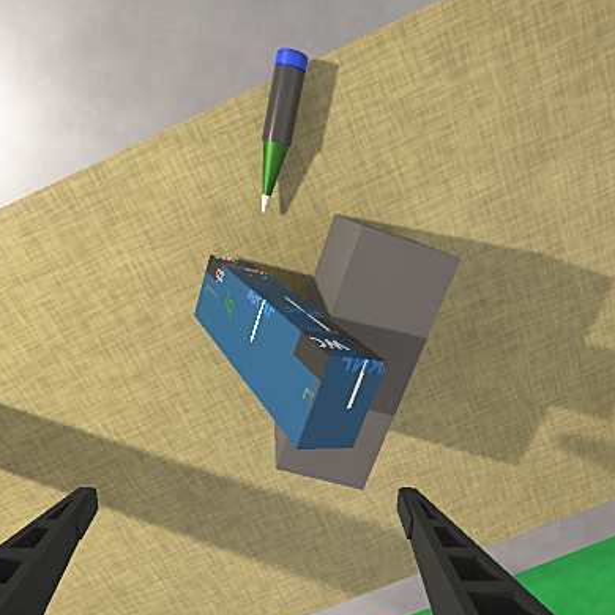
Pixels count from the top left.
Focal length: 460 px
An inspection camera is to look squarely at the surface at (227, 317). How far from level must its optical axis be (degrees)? 25 degrees
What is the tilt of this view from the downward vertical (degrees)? 16 degrees
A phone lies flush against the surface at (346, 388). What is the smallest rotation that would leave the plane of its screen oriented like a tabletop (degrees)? 25 degrees
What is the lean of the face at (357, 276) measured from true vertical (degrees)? 90 degrees
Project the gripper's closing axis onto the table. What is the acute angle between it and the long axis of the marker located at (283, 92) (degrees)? 79 degrees
